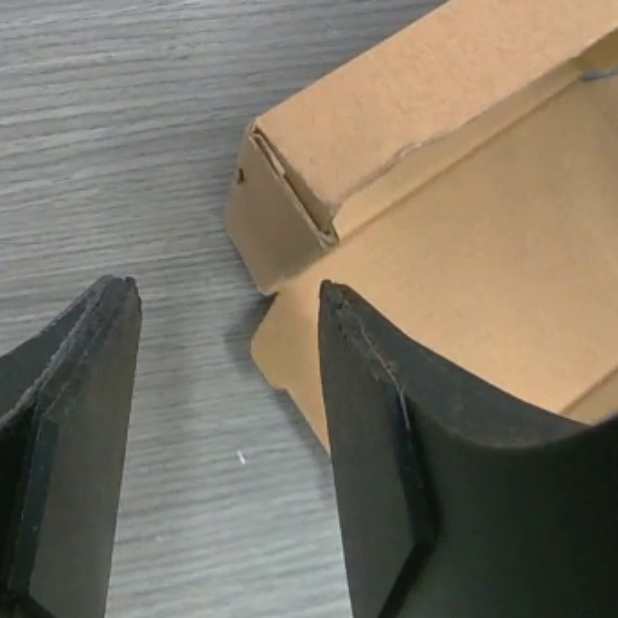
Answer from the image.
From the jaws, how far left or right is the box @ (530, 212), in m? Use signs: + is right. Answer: 0.09
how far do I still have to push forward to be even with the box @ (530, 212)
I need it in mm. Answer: 60
